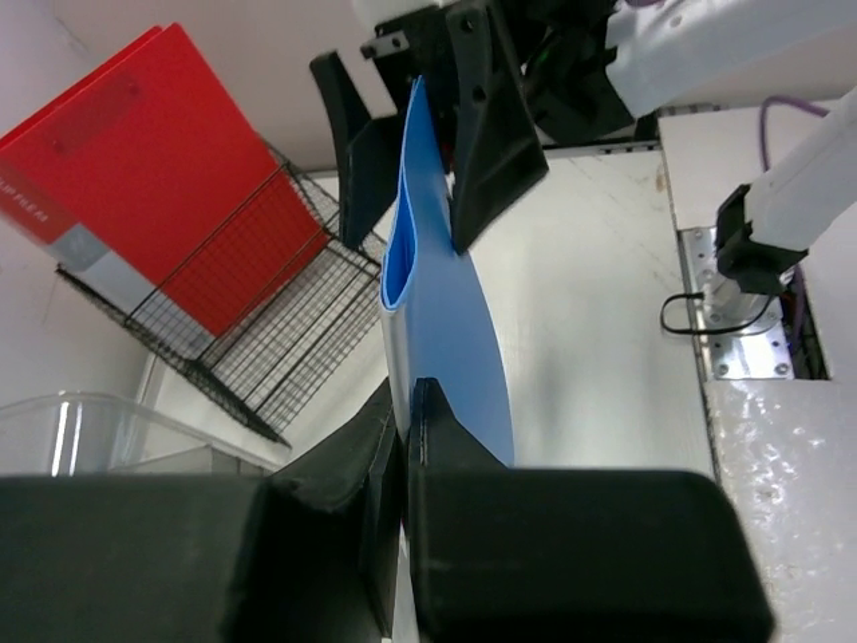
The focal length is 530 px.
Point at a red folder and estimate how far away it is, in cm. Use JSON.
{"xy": [143, 157], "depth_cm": 52.0}
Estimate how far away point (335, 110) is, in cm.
32.6
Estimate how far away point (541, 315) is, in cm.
65.9
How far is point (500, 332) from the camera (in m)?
0.66
